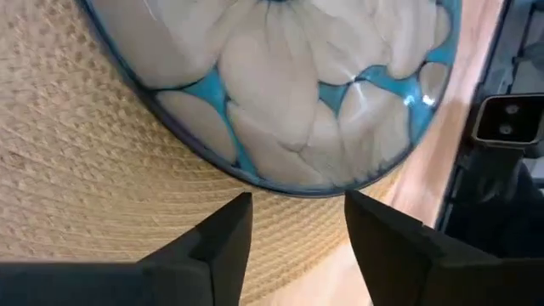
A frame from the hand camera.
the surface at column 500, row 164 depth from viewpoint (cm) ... 22.0
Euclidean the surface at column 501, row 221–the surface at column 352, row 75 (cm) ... 20.9
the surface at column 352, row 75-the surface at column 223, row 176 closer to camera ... surface at column 223, row 176
